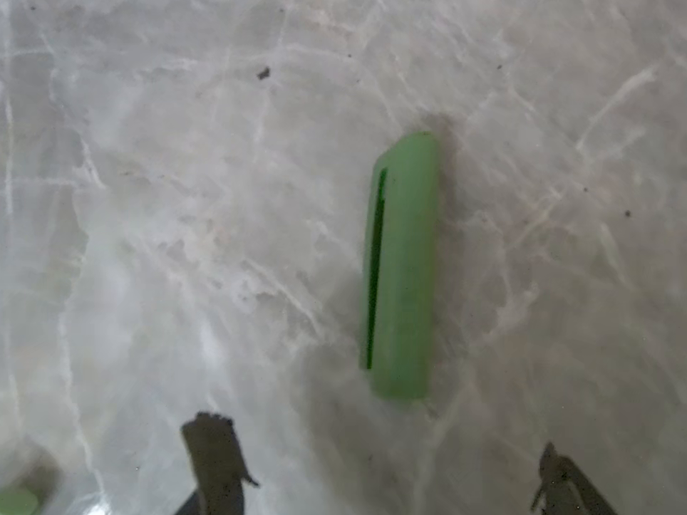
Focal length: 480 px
the dark green pen cap vertical offset from gripper line, end-effector frame = Up 2.5 centimetres.
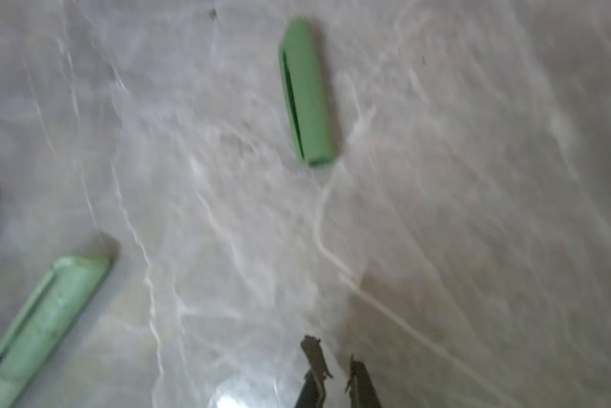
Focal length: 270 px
the loose dark green pen cap vertical offset from gripper line, end-effector frame = Up 8.1 centimetres.
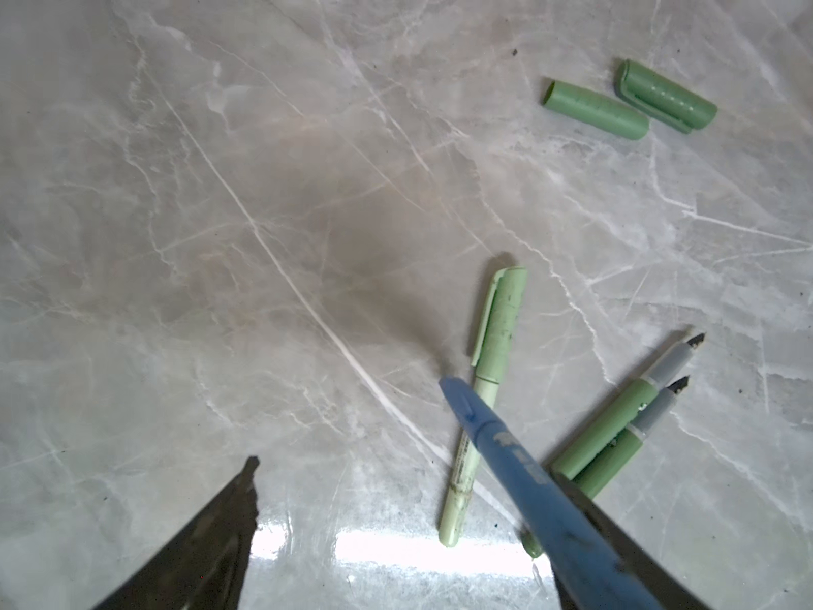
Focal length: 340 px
the blue pen @ column 521, row 464 vertical offset from gripper line, end-effector frame = Up 0.5 centimetres.
